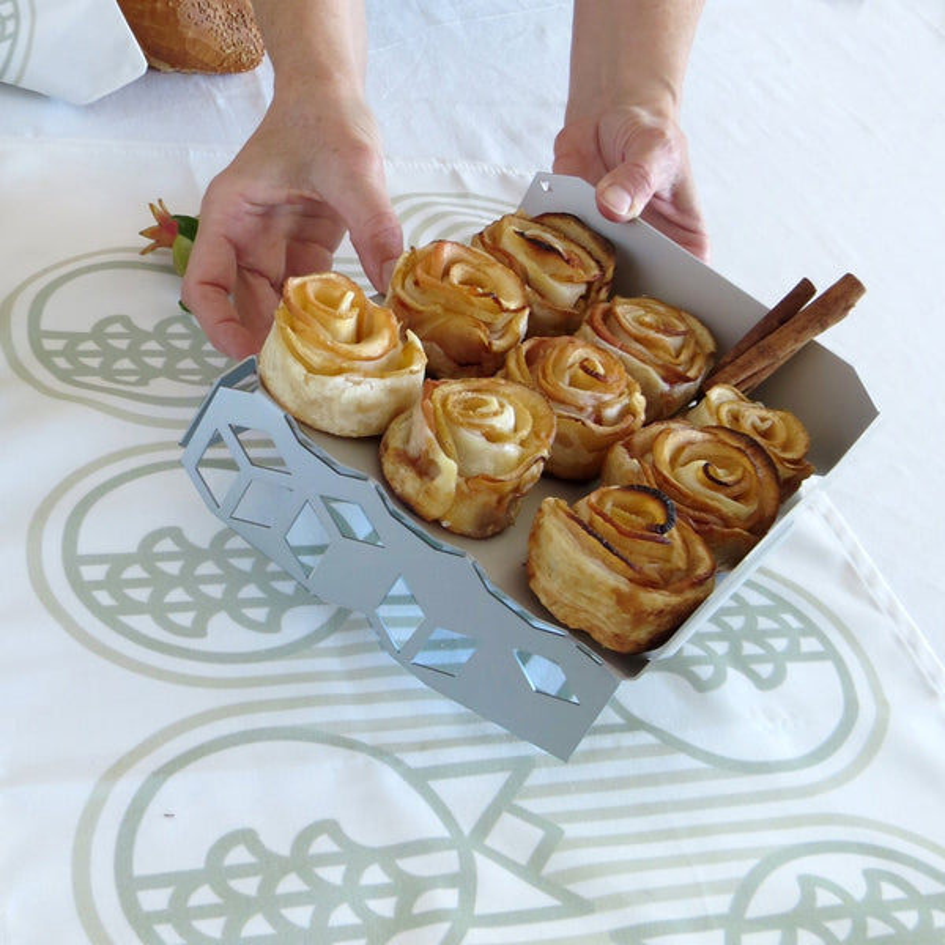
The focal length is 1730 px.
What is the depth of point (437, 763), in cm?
70.2
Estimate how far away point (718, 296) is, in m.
0.850
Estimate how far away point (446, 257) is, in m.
0.793
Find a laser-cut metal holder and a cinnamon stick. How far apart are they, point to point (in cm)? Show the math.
Laser-cut metal holder: pixel (448, 577), depth ≈ 68.9 cm
Cinnamon stick: pixel (789, 336), depth ≈ 81.6 cm
Gap across the image ≈ 19.1 cm
Depth gap = 81.6 − 68.9 = 12.7 cm
Straight-line distance = √(gap across the image² + depth gap²) = √(19.1² + 12.7²) = 22.9 cm
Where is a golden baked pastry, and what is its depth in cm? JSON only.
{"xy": [618, 566], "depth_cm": 68.3}
